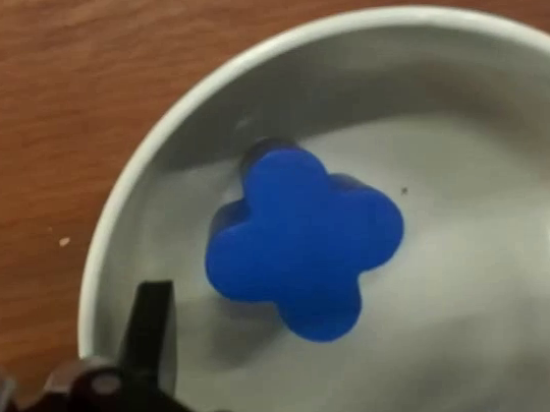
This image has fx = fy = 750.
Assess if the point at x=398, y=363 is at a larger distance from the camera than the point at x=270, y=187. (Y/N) Y
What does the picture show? A blue block with four rounded lobes sits in a pale round dish on a brown wood-grain surface, with part of a dark gripper at the lower left.
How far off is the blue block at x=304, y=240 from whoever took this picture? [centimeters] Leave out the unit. 17.4
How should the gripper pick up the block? Lower the open jaws around opposite sides of the block, close them gently, and lift straight up clear of the rim.
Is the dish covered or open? Open, with no lid
